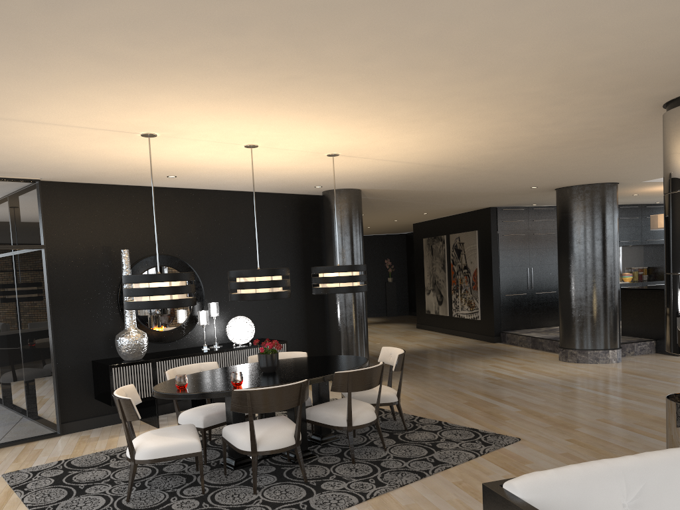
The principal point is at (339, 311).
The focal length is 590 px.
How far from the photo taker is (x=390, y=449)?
5.22m

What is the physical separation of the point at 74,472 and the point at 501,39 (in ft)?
15.2

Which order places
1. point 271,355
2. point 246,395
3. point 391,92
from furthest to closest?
point 271,355 → point 246,395 → point 391,92

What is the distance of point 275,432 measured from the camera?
4.50 m

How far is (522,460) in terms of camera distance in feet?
15.8

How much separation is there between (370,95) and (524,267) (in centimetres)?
896

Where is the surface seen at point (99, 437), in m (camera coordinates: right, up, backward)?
(-2.54, -1.33, -6.20)

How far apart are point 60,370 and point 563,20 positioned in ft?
19.0

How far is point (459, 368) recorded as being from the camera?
9.22 m

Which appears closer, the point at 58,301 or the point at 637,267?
the point at 58,301

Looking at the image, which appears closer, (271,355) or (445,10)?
(445,10)

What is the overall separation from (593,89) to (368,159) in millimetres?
2477

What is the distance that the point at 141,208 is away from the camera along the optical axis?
6.87m

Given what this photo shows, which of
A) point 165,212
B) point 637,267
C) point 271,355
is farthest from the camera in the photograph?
point 637,267

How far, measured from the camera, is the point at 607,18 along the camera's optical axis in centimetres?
271

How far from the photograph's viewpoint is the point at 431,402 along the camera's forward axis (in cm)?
700

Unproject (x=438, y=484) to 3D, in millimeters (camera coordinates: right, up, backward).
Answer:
(738, -1296, -4386)

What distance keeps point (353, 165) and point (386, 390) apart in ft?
7.86

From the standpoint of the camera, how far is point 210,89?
3468 millimetres

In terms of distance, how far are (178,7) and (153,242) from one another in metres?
4.86

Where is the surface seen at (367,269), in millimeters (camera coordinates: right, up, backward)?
(921, 1378, -19586)

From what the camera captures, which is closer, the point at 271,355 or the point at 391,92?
the point at 391,92

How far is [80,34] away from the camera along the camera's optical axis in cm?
261
